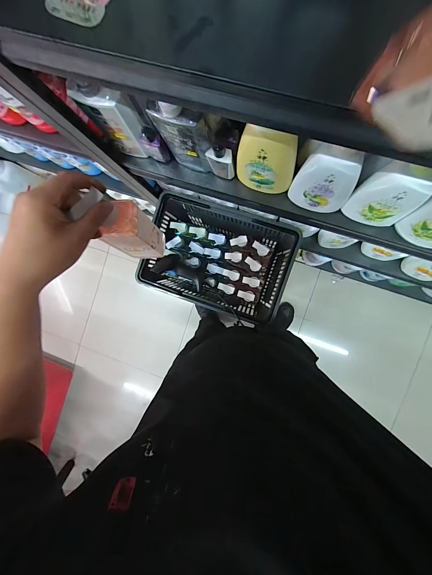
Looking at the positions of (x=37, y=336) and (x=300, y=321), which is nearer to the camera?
(x=37, y=336)

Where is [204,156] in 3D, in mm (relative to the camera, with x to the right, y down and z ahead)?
(-23, -264, 516)

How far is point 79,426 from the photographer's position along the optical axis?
162.2 cm

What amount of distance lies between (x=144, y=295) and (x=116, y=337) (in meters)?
0.343

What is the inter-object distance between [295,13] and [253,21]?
4.5cm

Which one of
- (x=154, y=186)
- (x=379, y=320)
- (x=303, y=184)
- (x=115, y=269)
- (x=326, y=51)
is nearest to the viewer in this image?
(x=326, y=51)

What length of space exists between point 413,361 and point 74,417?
6.549 feet

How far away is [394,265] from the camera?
85.9cm

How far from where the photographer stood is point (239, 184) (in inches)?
23.75

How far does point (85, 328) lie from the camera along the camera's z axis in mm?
1636

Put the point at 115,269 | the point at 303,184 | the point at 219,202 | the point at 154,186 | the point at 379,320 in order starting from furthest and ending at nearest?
1. the point at 115,269
2. the point at 379,320
3. the point at 154,186
4. the point at 219,202
5. the point at 303,184

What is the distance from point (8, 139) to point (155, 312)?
1137 mm

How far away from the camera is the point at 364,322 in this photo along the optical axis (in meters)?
1.399

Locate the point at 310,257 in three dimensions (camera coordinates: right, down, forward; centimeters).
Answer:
(44.6, -14.2, 121.6)

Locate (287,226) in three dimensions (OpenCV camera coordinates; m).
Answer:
(0.214, -0.184, 0.774)

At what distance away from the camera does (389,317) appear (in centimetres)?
136.4

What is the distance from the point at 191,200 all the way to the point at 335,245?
1.629ft

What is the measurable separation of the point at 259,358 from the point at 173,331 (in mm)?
1475

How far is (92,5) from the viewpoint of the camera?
0.878 ft

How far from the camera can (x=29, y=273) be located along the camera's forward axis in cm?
28.8

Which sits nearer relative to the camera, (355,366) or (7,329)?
(7,329)

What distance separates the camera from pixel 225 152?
49.3 centimetres

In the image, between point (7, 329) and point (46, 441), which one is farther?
point (46, 441)
